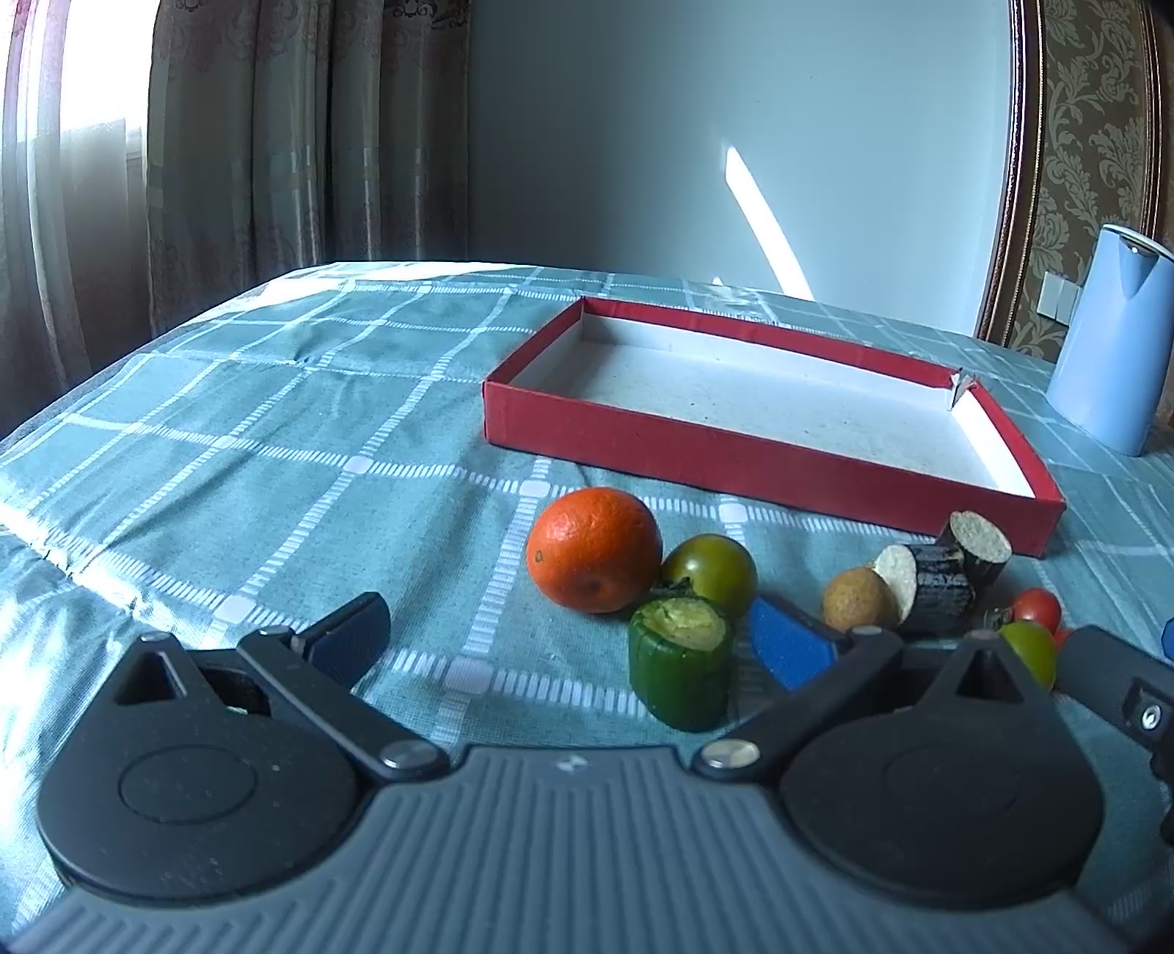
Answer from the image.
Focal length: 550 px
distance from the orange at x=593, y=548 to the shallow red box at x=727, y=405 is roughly 7.8 inches
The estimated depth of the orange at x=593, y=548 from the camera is 6.5 inches.
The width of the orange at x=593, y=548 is 1.7 inches.
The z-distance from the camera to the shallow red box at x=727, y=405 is 13.0 inches.
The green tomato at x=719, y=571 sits 6.6 inches from the camera.
